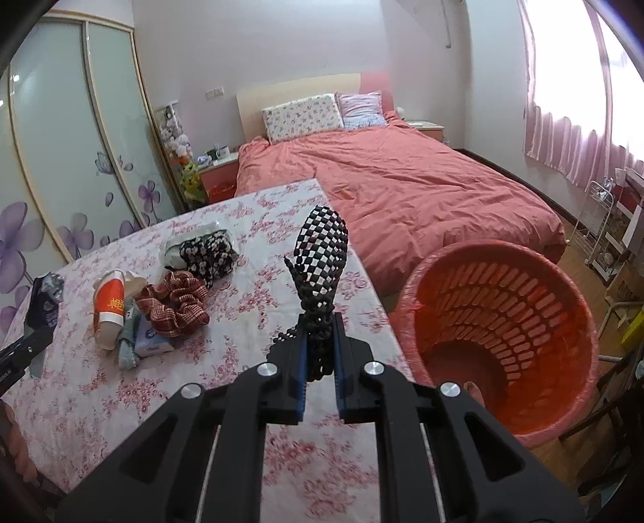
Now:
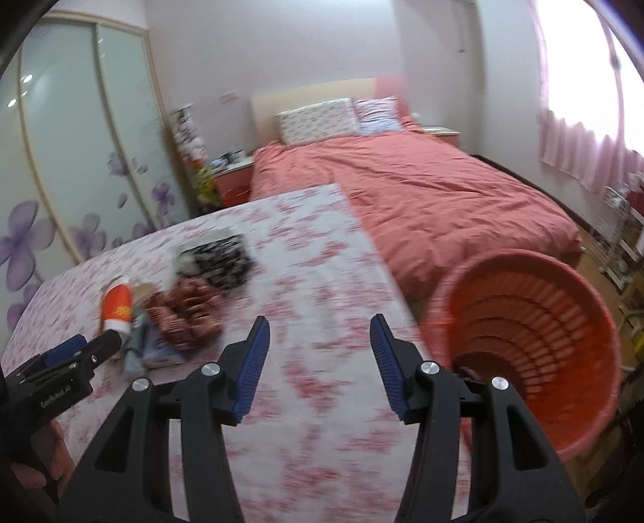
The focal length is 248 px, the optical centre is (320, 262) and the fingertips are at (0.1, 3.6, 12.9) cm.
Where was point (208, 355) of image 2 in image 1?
[195, 341]
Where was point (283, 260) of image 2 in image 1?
[266, 252]
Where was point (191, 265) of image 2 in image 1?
[179, 259]
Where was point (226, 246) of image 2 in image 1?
[211, 240]
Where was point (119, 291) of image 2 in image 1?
[112, 285]
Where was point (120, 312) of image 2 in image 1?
[113, 305]
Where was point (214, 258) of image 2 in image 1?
[200, 252]
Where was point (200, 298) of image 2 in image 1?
[187, 289]
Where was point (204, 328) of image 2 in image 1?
[191, 317]
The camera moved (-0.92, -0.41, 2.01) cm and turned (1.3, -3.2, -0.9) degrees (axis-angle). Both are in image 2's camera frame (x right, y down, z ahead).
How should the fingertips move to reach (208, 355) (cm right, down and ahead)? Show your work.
Same point in image 1: (195, 341)
Lens distortion: too large to triangulate
Estimated depth ≈ 21.7 cm
Right of the camera ≈ -11.2 cm
Down from the camera ≈ 9.2 cm
Offset = (right, down, depth) − fingertips = (-11.2, 9.2, 21.7) − (0.1, 3.6, 12.9) = (-11.3, 5.6, 8.8) cm
Between the fingers? no
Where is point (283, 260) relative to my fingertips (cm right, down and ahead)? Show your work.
Same point in image 1: (266, 252)
Lens distortion: small
With the camera's turn undone = (266, 252) rotated by (-1.3, 3.2, 0.9) degrees = (280, 257)
Parallax in x = 280 − 283 = -3 px, too small to triangulate
Estimated depth ≈ 31.7 cm
Right of the camera = (x − centre x) × depth / focal length = (283 − 320) × 31.7 / 248 = -4.7 cm
Down from the camera = (y − centre y) × depth / focal length = (260 − 262) × 31.7 / 248 = -0.3 cm
Offset = (right, down, depth) − fingertips = (-4.7, -0.3, 31.7) − (0.1, 3.6, 12.9) = (-4.8, -3.9, 18.8) cm
Between the fingers? no
